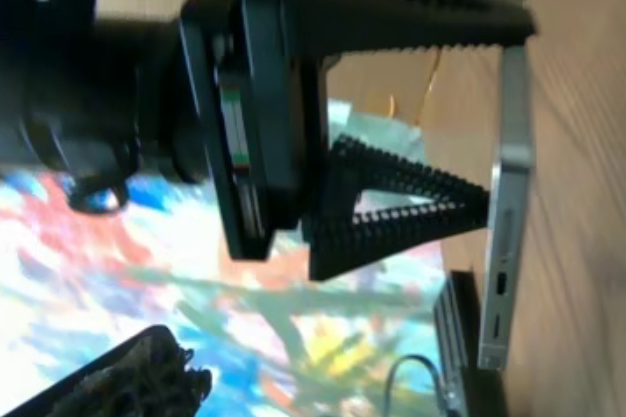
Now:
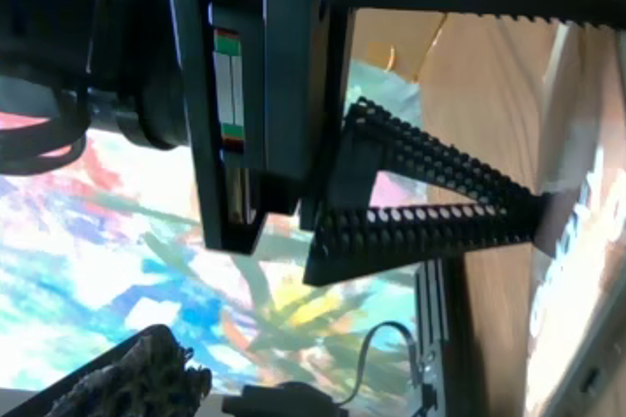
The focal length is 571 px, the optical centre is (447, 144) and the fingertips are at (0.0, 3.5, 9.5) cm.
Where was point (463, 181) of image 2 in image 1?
[428, 187]
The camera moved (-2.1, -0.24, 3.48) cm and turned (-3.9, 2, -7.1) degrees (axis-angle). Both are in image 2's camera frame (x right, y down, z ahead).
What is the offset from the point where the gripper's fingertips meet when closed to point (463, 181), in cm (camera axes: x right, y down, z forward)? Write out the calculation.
In image 1: (428, 187)
Lens distortion: small
Corrected for the turn = (428, 187) rotated by (3.9, -2, 7.1) degrees = (405, 144)
Disparity in x = 405 − 463 = -58 px
Pixels from centre = 405 − 447 = -42 px
Depth = (focal length × move right − pixels from centre × move ahead) ÷ disparity = (571 × (-2.1) − (-42) × 3.48) ÷ (-58) = (-1199.1 − (-146.16)) ÷ (-58) = -1052.94 ÷ (-58) = 18.2 cm
Right of the camera = (x − centre x) × depth ÷ focal length = (463 − 447) × 18.2 ÷ 571 = 0.5 cm
Down from the camera = (y − centre y) × depth ÷ focal length = (181 − 144) × 18.2 ÷ 571 = 1.2 cm
Offset = (right, down, depth) − fingertips = (0.5, 1.2, 18.2) − (0.0, 3.5, 9.5) = (0.5, -2.3, 8.7) cm
Would closing now pinch that exact spot? no
